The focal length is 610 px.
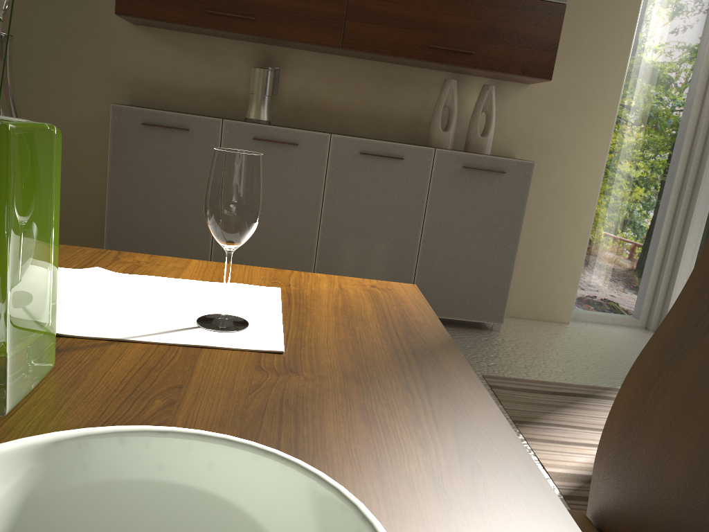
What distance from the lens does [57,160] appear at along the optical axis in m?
0.57

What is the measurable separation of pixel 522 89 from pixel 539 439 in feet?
7.18

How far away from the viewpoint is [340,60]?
3.56 m

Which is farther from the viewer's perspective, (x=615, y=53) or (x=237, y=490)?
(x=615, y=53)

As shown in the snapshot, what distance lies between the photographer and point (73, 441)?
32cm

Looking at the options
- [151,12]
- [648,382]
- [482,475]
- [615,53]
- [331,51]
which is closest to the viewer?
[482,475]

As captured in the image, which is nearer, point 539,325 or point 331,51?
point 331,51

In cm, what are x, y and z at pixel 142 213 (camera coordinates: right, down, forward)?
(-115, -28, 334)

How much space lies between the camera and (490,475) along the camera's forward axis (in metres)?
0.55

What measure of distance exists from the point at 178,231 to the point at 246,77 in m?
0.98

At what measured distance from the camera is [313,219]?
342cm

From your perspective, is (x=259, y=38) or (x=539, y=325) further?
(x=539, y=325)

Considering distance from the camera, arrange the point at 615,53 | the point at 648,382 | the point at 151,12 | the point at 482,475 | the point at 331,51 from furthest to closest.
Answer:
the point at 615,53 → the point at 331,51 → the point at 151,12 → the point at 648,382 → the point at 482,475

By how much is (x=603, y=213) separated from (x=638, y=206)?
23 cm

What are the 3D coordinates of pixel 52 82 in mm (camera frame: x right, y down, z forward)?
(-1706, -1038, 3466)

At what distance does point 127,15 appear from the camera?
10.2 feet

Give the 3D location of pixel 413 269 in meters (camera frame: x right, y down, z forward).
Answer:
(0.34, 0.02, 3.53)

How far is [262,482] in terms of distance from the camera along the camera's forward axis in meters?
0.33

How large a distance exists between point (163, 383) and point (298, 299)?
1.26ft

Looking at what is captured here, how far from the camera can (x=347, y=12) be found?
3182mm

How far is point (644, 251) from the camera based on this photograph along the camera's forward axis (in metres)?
4.11

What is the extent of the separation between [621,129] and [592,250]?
79 cm

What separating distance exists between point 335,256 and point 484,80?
138 centimetres
